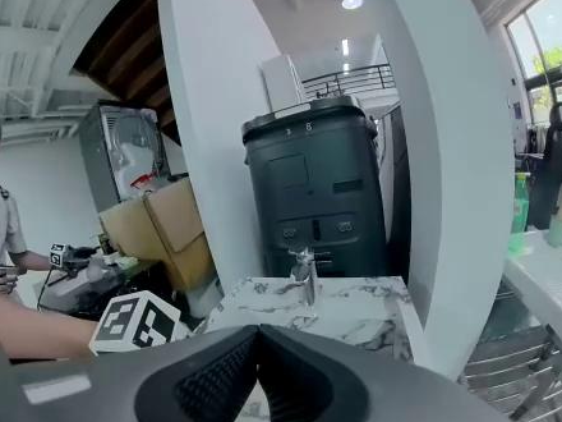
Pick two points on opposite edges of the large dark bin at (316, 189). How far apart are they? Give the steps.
Actual span ≈ 51.2 cm
Edge pixels: (255, 196), (378, 183)
Span in the image = sqrt((378 - 255)^2 + (196 - 183)^2) = 124 px
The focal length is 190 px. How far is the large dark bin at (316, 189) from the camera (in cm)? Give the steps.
Distance = focal length * actual span / span in the image = 190 * 51.2 / 124 = 78.5 cm
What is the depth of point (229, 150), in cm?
96.6
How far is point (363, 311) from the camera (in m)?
0.40
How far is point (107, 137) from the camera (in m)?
1.11
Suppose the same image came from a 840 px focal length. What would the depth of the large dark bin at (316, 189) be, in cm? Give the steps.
Distance = focal length * actual span / span in the image = 840 * 51.2 / 124 = 346.8 cm
